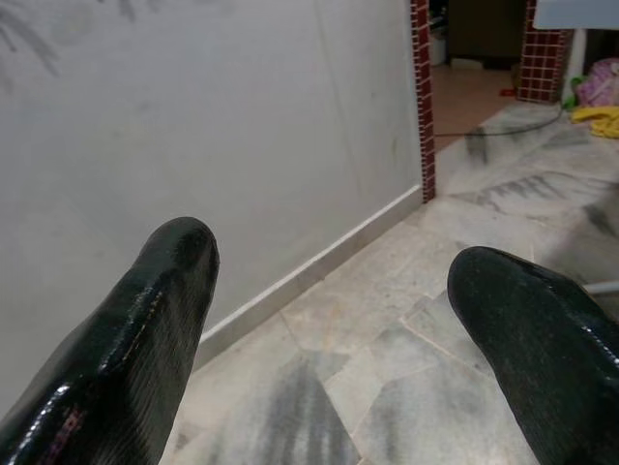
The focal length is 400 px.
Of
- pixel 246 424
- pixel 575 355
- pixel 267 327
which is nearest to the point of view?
pixel 575 355

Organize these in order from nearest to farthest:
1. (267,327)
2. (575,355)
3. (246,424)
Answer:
1. (575,355)
2. (246,424)
3. (267,327)

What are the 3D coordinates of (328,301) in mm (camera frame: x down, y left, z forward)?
(208, -56, 1165)

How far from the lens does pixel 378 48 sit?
1061 mm

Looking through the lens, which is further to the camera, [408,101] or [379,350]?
[408,101]

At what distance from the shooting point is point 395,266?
3.967 ft

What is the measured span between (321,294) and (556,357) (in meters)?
1.138

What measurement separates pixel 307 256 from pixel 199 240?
1.093 m

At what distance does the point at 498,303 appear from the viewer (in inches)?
3.29

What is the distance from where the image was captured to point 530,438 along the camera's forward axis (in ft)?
0.246

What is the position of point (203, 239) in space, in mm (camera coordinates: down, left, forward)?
(2, 26, 95)

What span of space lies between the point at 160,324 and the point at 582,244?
1309 mm

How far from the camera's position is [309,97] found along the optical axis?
0.987m

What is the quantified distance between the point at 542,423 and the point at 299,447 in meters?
0.905

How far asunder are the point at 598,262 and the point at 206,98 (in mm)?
1085

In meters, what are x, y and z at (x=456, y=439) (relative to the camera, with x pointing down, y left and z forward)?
(0.433, -0.309, 0.808)

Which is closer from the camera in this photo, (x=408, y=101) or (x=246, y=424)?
(x=246, y=424)

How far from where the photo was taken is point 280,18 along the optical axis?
883 millimetres

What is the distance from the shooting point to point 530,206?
1269mm

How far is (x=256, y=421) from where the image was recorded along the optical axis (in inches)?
36.32

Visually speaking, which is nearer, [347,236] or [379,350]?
[379,350]

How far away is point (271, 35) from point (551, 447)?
95.5 centimetres

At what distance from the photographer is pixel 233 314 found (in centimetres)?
109.3
